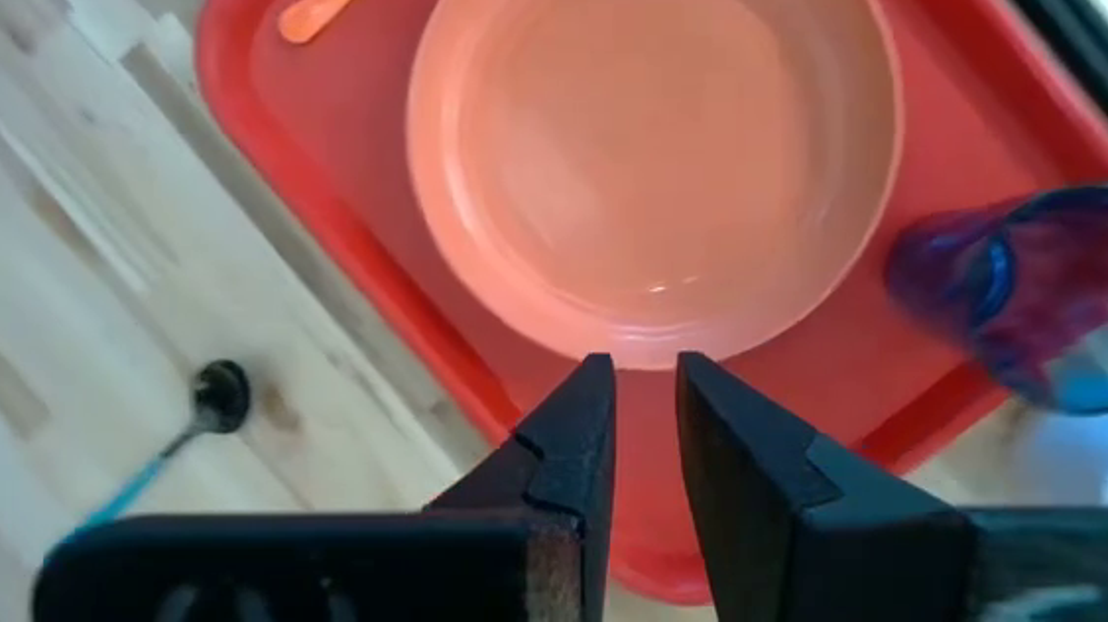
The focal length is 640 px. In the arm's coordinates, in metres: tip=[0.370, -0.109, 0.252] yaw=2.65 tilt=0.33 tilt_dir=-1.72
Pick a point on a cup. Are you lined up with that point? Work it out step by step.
Cup: pixel (1042, 288)
Spot straight below the gripper: (660, 278)
Gap right in the image ≈ 0.197 m
Gap up in the image ≈ -0.002 m
Image right, in the arm's axes = (cos(yaw), sin(yaw)) = (cos(2.65), sin(2.65)) = (-0.882, 0.472)
Image up, in the arm's axes = (-sin(yaw), cos(yaw)) = (-0.472, -0.882)
Move = gap right × image right + gap up × image up = 0.197 × (-0.882, 0.472) + (-0.002) × (-0.472, -0.882) = (-0.173, 0.095) m
New position = tip + move = (0.370, -0.109) + (-0.173, 0.095) = (0.197, -0.014) m
Distance to move = √((-0.173)² + 0.095²) = 0.197 m
Lined up (within 0.02 m)? 0.197 ≥ 0.02, so no
